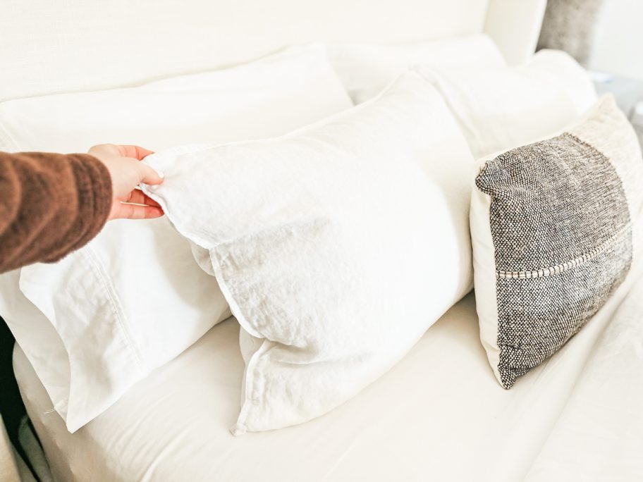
<question>Give me the depth of the dark gray knit cushion.
(a) 209 centimetres
(b) 112 centimetres
(c) 32 centimetres
(d) 59 centimetres</question>
<answer>b</answer>
<question>depth of the white pillow at (330,244)
(a) 57 centimetres
(b) 101 centimetres</question>
<answer>b</answer>
<question>Which is further off, the spot at pixel (637,352) or the spot at pixel (485,115)?
(a) the spot at pixel (485,115)
(b) the spot at pixel (637,352)</question>
<answer>a</answer>
<question>Tell me the distance from the viewpoint to the spot at pixel (26,311).
(a) 111 centimetres
(b) 533 centimetres
(c) 243 centimetres</question>
<answer>a</answer>
<question>please estimate depth for the spot at pixel (263,101)
(a) 72 centimetres
(b) 133 centimetres
(c) 21 centimetres
(d) 39 centimetres</question>
<answer>b</answer>
